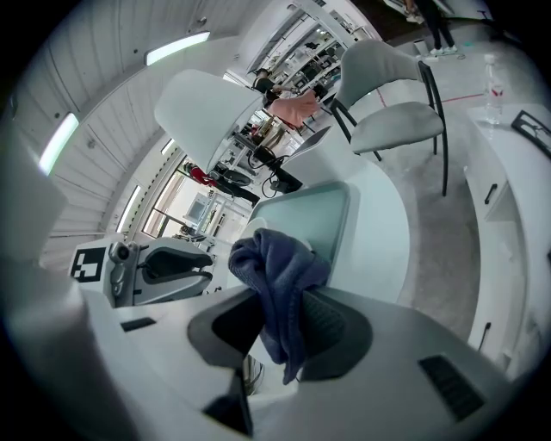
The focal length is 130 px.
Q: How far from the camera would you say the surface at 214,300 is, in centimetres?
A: 6.5 centimetres.
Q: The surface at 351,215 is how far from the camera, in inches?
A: 6.7 inches.
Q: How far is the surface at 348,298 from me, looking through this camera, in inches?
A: 2.6 inches.
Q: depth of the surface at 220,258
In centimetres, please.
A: 282.5 centimetres.
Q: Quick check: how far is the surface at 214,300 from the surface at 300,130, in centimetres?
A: 311.7 centimetres.
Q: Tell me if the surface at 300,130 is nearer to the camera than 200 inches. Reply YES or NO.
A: YES.
